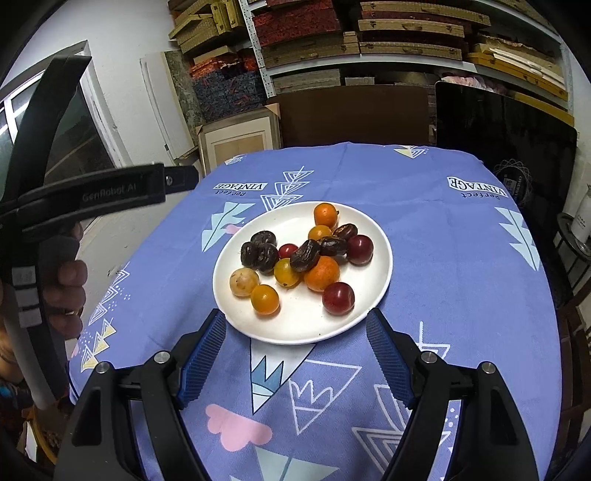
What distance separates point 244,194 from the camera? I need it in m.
roughly 0.549 meters
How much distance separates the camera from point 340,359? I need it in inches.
roughly 9.3 inches
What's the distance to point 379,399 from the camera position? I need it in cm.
roughly 19.1 centimeters
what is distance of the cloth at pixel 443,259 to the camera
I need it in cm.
roughly 28.8 centimeters
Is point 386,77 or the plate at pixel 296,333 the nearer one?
the plate at pixel 296,333
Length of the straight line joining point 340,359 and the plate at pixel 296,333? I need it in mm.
roughly 61 millimeters
